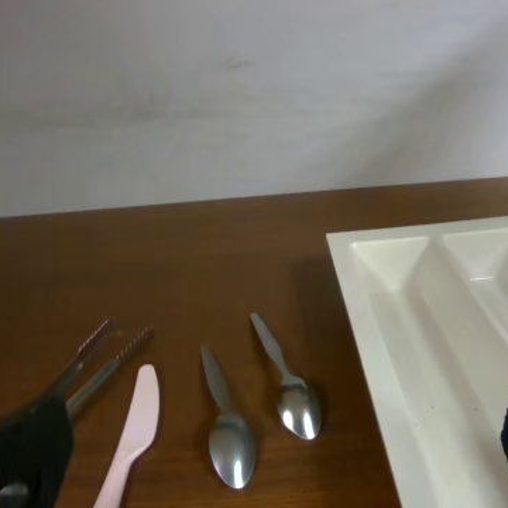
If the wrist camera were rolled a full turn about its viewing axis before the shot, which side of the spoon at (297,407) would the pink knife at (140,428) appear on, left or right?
left

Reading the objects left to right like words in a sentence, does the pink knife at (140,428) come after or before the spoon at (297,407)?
before

